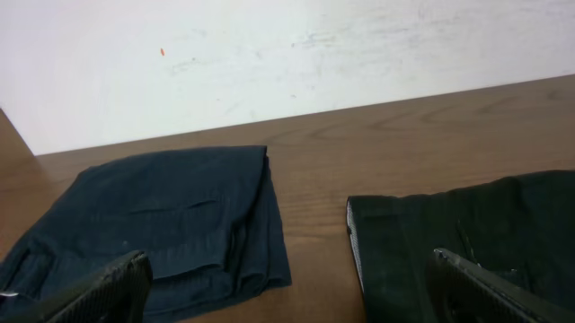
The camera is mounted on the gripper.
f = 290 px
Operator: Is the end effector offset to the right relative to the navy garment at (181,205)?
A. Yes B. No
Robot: A.
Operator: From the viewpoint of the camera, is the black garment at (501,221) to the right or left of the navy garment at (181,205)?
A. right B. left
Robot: A.
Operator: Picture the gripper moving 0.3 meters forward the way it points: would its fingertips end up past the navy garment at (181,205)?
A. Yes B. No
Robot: A.
